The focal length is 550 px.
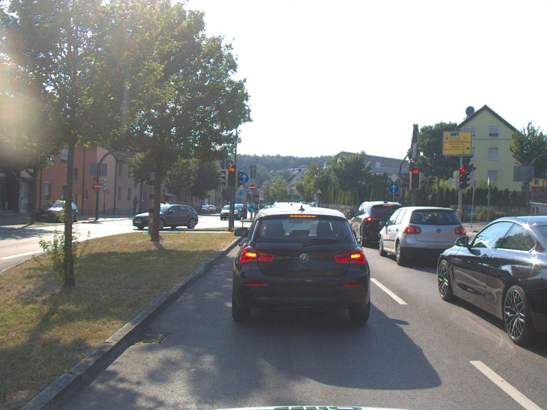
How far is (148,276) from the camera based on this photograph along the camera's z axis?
10141 mm

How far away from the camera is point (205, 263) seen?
12.7 meters

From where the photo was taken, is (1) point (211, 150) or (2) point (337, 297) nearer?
(2) point (337, 297)

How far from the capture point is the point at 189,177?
258 ft

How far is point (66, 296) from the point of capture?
7987 mm

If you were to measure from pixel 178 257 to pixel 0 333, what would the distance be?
8.25 m

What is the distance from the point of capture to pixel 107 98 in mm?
8269

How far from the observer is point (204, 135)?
1759cm

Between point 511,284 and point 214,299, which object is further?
point 214,299

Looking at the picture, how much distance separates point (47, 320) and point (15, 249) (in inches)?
472

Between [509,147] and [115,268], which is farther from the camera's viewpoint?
[509,147]

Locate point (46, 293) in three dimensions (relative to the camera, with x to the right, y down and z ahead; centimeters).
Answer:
(-341, 126, 840)

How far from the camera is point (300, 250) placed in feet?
21.4

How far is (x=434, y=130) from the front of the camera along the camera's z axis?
2194 inches

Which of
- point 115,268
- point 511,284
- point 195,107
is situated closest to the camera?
point 511,284

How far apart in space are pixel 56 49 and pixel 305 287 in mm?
4832

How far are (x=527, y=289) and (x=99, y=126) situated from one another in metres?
6.86

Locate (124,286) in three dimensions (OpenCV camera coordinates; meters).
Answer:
(-2.37, 1.24, 8.86)

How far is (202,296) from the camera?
8.88m

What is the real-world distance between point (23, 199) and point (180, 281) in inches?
1492

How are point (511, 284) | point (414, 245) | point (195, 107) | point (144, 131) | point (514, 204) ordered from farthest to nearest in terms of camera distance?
point (514, 204)
point (144, 131)
point (195, 107)
point (414, 245)
point (511, 284)

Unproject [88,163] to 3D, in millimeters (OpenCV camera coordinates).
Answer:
(-18510, -3973, 55619)

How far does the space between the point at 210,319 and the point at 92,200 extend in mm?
53299
